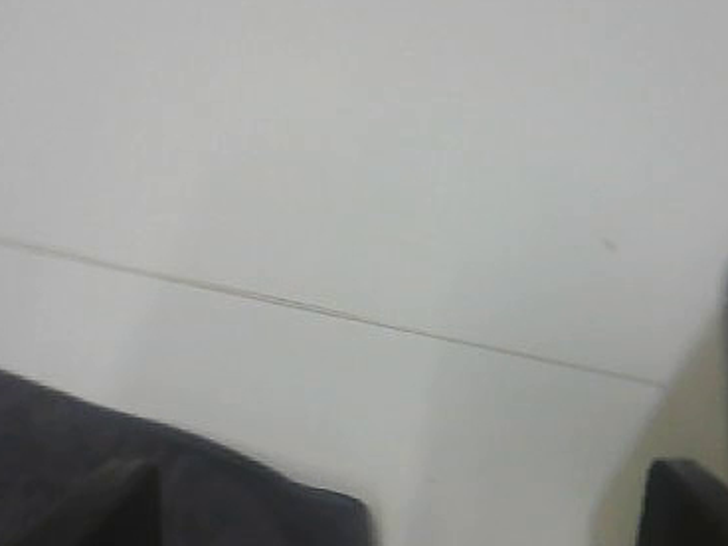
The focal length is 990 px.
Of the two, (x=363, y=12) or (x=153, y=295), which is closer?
(x=153, y=295)

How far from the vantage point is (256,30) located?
66.5 cm

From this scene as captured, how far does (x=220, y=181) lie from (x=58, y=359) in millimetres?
143

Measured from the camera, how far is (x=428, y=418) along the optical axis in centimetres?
51.7

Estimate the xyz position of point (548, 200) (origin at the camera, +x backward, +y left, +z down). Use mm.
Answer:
(-618, -116, -45)

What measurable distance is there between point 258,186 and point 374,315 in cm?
10.8

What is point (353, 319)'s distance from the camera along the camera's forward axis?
0.548 m

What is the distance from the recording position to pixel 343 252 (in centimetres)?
56.9

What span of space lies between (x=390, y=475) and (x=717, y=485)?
39.5 centimetres

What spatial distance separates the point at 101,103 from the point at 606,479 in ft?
1.203

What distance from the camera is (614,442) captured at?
526 mm

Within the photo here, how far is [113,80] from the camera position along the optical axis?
2.035ft

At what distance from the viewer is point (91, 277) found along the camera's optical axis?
0.539m

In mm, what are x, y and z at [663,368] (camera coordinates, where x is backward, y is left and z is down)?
(-555, -169, 54)

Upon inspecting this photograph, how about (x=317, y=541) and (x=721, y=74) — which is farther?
(x=721, y=74)

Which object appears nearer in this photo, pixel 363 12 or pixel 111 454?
pixel 111 454

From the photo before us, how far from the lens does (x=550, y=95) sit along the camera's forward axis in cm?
67.1

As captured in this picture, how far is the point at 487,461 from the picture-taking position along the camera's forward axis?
50.7cm

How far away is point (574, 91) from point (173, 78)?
26.9cm

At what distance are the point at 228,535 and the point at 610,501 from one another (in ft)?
0.633

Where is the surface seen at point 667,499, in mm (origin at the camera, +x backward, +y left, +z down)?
(-109, -34, 25)
